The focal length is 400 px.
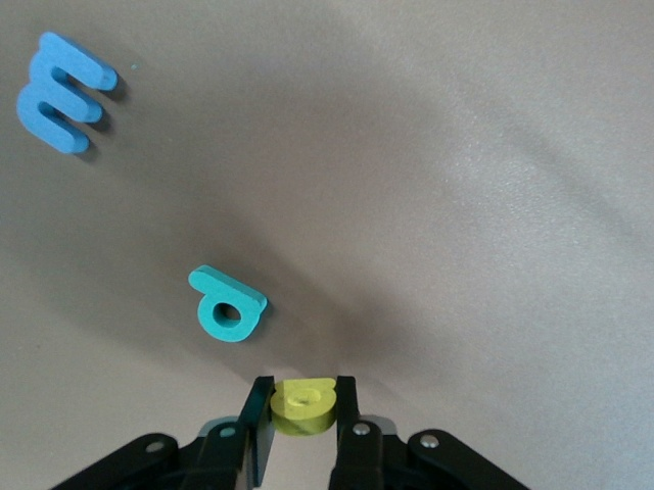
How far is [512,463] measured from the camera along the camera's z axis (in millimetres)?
176

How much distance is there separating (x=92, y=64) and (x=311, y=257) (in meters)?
0.104

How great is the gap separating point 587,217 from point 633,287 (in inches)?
1.32

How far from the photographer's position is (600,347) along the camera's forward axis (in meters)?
0.156

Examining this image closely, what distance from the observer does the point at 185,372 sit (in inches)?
7.04

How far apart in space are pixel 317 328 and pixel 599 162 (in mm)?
121

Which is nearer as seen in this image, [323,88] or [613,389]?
[323,88]

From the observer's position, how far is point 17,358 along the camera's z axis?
0.186 metres

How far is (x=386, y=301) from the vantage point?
0.159 metres

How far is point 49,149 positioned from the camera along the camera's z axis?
0.508ft

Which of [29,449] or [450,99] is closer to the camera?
[450,99]

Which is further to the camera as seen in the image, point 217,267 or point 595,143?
point 217,267

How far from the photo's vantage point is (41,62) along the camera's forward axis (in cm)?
13.8

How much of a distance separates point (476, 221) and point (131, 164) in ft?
0.440

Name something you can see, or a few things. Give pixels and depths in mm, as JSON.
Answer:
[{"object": "yellow letter", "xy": [304, 404], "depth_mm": 141}]

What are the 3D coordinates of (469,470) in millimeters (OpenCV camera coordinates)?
(34, 54, 97)

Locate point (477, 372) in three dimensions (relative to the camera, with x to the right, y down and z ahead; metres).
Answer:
(0.061, 0.051, 0.164)

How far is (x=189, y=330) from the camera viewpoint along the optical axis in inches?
6.79
